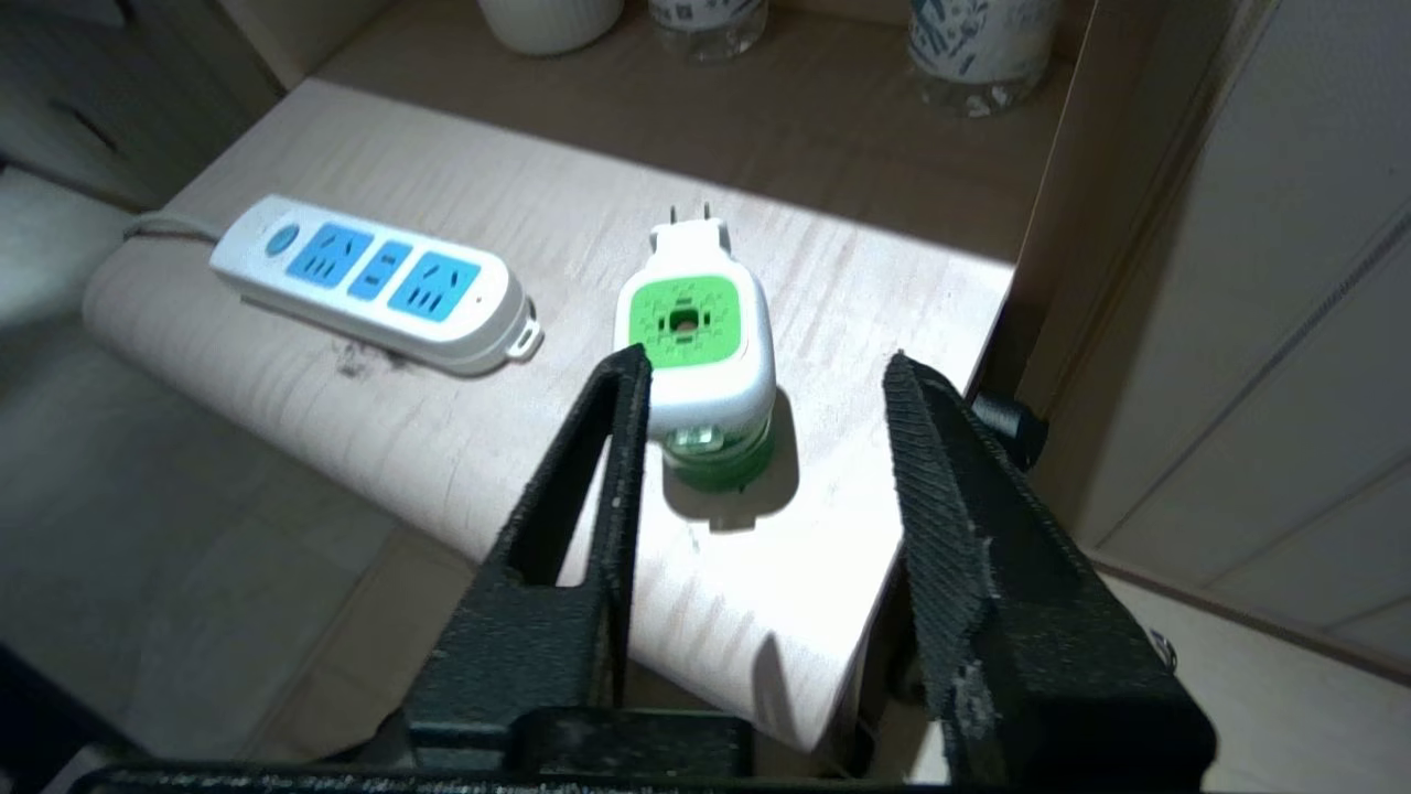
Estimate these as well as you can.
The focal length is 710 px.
Any idea how wide the white power strip is?
Options: 11.5 cm | 5.6 cm | 2.8 cm | 23.3 cm
5.6 cm
